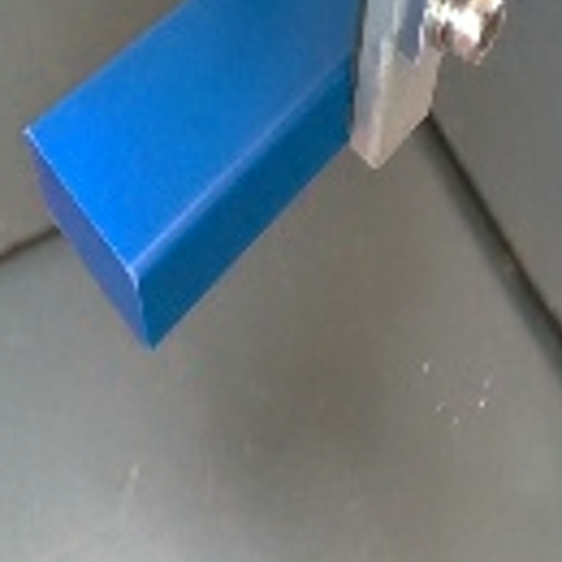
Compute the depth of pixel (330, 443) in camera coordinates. 27.0 centimeters
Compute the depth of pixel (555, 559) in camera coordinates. 25.8 centimeters
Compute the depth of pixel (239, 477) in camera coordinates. 26.4 centimeters
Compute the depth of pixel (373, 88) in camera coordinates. 12.7 centimeters
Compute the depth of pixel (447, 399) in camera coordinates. 27.9 centimeters
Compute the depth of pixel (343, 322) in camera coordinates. 28.9 centimeters
